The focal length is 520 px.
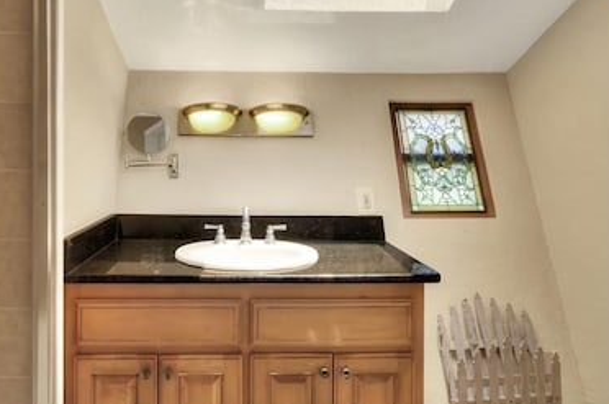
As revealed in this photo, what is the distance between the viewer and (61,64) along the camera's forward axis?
153 centimetres

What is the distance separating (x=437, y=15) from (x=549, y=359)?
1550mm

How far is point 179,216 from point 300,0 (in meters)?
1.11

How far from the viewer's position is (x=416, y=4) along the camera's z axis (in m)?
2.07

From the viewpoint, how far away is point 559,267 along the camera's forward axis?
2.45m

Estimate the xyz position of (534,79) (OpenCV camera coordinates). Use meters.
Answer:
(1.01, -0.55, 2.34)

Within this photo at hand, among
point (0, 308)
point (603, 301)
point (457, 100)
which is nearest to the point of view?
point (0, 308)

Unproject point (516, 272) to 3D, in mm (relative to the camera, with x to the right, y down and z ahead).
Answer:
(960, 309, 2503)

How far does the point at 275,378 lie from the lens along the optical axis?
5.89 feet

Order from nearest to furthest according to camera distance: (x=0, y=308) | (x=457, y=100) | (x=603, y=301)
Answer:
(x=0, y=308)
(x=603, y=301)
(x=457, y=100)

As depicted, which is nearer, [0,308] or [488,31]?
[0,308]

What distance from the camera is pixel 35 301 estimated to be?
1.57 metres

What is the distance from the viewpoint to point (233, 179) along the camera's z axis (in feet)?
8.05

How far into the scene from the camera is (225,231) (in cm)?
242

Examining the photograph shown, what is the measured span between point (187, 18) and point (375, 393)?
1.57 metres

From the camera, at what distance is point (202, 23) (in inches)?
81.9

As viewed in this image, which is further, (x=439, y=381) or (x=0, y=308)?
(x=439, y=381)

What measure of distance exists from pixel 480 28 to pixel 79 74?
64.3 inches

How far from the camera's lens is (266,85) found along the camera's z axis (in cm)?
244

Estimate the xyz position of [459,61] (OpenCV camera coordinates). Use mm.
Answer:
(724, -670, 2455)

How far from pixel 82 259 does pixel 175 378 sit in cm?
53

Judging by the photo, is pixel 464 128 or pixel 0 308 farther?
pixel 464 128

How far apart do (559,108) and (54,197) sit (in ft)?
6.42
